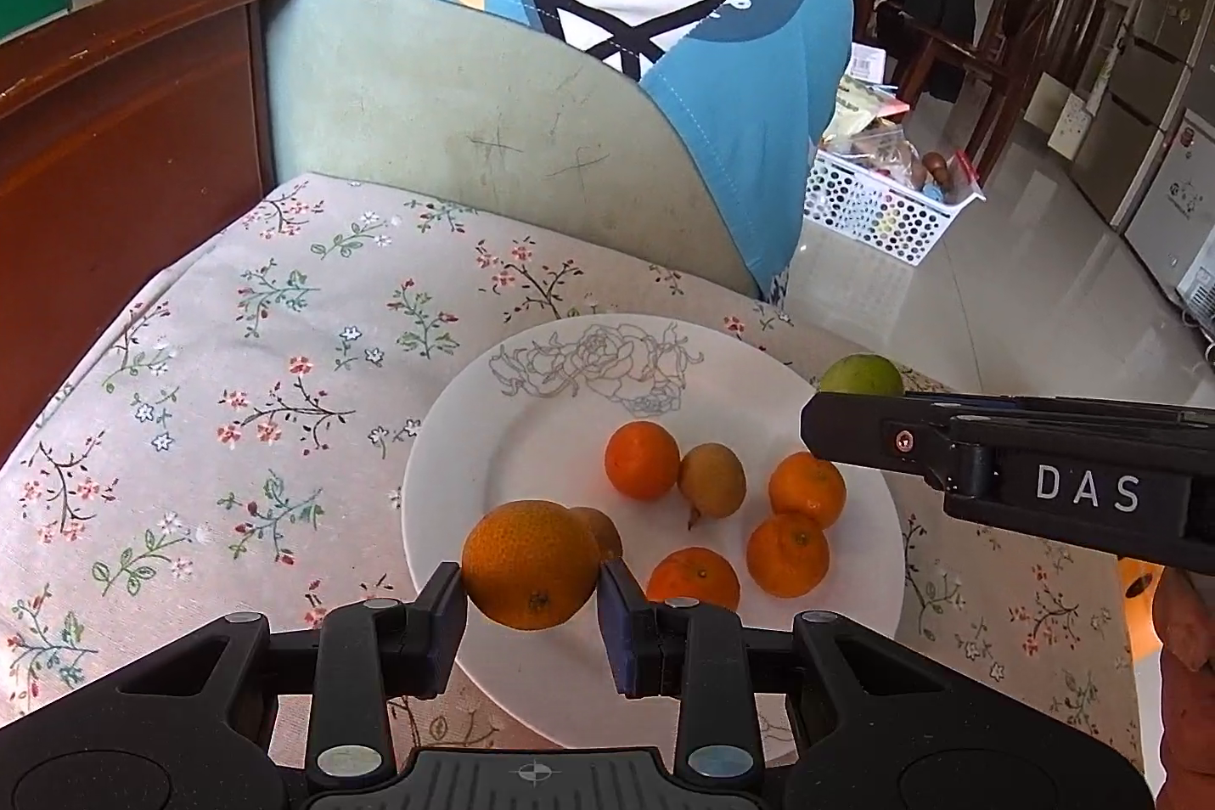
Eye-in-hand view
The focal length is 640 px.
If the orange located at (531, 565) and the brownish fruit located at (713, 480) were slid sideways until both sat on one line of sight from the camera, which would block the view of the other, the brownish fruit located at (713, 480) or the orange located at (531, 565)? the orange
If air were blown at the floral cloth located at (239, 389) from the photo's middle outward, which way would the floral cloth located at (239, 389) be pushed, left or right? left
